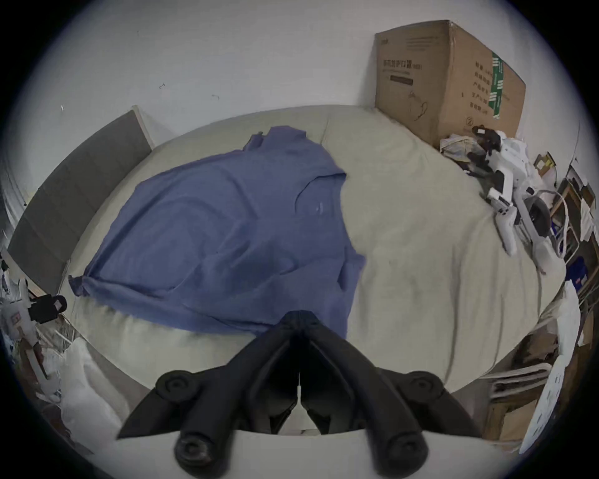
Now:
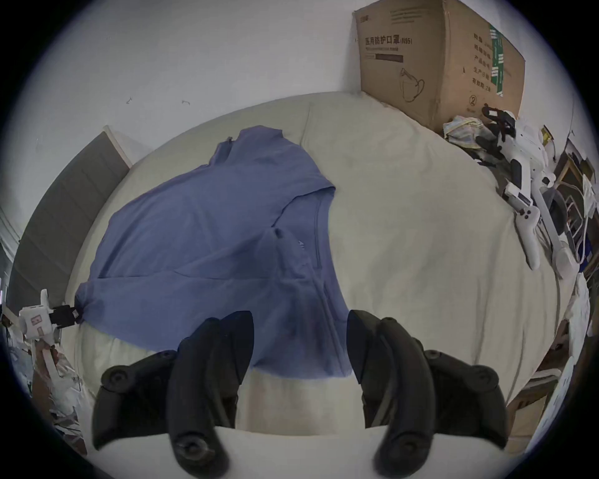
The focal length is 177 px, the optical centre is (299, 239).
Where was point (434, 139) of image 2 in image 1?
[430, 152]
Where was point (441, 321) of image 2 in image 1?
[423, 265]
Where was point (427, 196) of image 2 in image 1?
[415, 188]
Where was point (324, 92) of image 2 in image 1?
[341, 104]
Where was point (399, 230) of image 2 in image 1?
[391, 206]
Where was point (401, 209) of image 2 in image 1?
[393, 193]
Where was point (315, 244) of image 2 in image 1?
[330, 207]
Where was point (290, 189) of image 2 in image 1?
[312, 172]
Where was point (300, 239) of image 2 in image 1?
[320, 203]
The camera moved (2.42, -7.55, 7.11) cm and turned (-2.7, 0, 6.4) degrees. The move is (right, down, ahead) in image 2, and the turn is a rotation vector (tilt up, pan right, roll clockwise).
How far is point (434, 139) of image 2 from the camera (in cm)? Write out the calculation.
Same point in image 1: (430, 152)
Lens distortion: too large to triangulate
Depth by eye ≈ 31.6 cm
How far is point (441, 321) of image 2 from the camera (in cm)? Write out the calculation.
Same point in image 1: (423, 265)
Lens distortion: too large to triangulate
Depth by eye ≈ 12.8 cm
